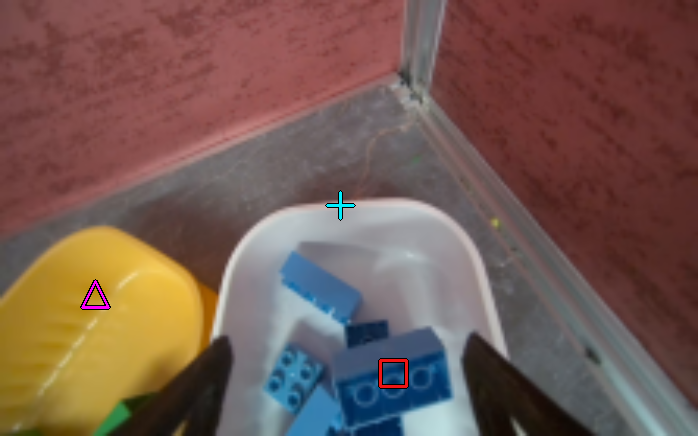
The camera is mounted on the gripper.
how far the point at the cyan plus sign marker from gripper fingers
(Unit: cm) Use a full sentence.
The point at the cyan plus sign marker sits 9.6 cm from the gripper's fingertips.

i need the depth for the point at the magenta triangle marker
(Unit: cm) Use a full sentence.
Relative to the camera, the point at the magenta triangle marker sits at a depth of 22.2 cm.

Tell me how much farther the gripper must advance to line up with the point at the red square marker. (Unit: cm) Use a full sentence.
To be level with the point at the red square marker, the gripper must still advance 1.4 cm.

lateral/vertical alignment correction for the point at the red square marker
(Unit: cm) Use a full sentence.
To face the point at the red square marker head-on, the hand should translate 2.5 cm to the right and 3.6 cm down.

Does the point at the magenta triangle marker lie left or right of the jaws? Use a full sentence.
The point at the magenta triangle marker lies to the gripper's left.

